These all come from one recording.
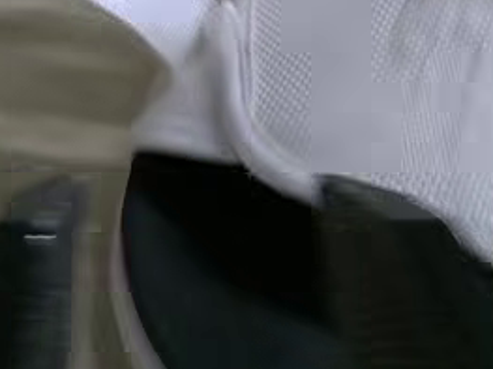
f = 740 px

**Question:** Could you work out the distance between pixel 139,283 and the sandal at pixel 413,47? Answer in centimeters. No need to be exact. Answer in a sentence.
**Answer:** The distance is about 7 cm.

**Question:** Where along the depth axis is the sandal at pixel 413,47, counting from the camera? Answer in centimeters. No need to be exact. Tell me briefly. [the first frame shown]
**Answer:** Roughly 15 cm from the viewpoint.

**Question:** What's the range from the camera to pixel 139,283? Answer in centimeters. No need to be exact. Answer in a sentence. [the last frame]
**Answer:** I'd say 14 cm.

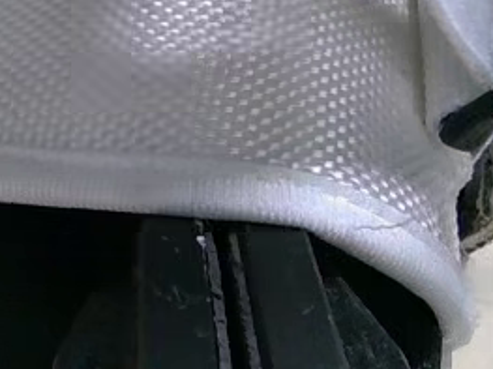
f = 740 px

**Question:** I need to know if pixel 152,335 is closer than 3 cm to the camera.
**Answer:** no

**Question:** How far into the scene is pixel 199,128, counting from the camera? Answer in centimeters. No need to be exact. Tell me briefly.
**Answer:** Estimated at 8 cm.

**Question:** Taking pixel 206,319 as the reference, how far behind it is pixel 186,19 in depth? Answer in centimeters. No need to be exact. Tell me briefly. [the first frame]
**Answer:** Just about 3 cm.

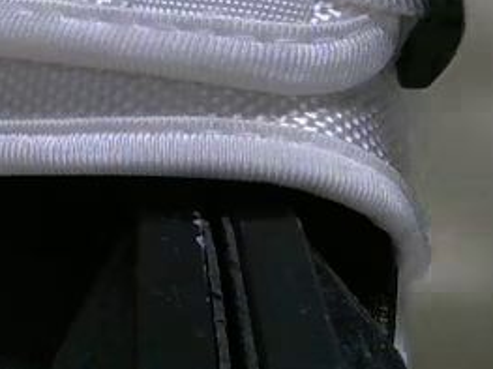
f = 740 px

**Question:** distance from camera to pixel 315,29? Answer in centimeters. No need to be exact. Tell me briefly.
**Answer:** About 8 cm.

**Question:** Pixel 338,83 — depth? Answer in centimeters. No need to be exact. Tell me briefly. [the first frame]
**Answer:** Estimated at 15 cm.

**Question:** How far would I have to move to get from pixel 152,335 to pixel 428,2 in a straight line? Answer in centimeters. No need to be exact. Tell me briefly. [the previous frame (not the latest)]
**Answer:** Roughly 5 cm in a straight line.

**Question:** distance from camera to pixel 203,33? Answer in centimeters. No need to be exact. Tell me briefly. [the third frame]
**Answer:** Around 8 cm.

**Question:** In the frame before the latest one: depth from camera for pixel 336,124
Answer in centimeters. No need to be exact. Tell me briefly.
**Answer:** Somewhere near 8 cm.

